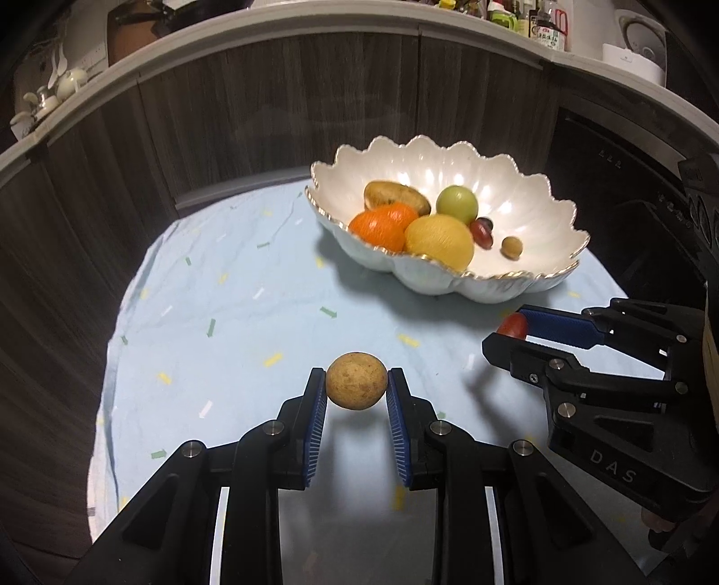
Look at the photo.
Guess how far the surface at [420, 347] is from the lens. 19.5 cm
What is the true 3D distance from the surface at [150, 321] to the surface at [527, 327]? 29.8 cm
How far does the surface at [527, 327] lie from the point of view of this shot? 13.9 cm
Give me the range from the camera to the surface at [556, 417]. 7.0 cm
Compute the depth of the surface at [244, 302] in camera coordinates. 22.4 cm
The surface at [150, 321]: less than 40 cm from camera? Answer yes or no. Yes
